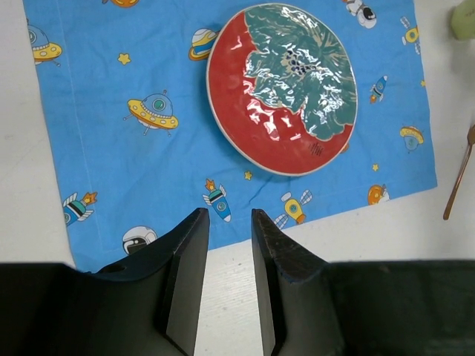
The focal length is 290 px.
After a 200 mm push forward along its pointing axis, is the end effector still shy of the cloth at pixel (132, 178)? No
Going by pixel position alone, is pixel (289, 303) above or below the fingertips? Below
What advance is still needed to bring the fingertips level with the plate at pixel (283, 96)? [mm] 241
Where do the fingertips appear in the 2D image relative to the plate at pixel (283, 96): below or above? Below
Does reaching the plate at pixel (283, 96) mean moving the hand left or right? right
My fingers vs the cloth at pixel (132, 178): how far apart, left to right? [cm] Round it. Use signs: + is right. -11
